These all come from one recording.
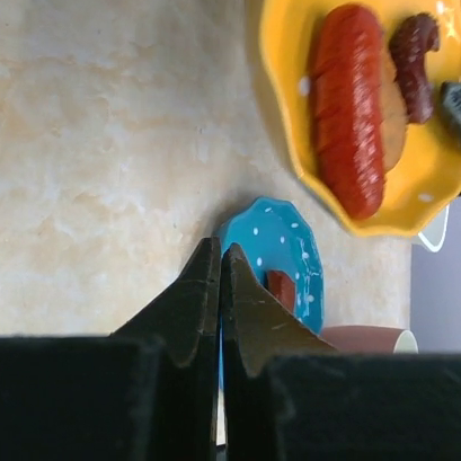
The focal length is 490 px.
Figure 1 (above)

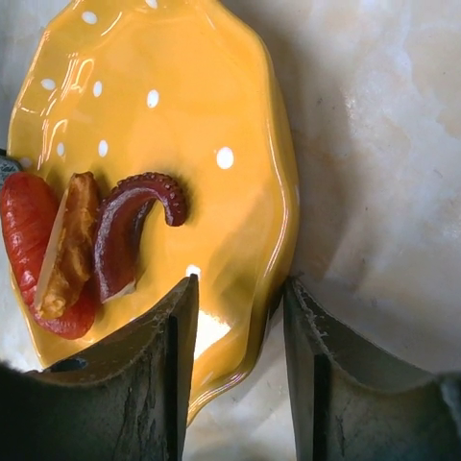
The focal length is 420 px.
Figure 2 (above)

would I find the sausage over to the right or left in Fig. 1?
right
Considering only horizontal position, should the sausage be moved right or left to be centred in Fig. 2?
right
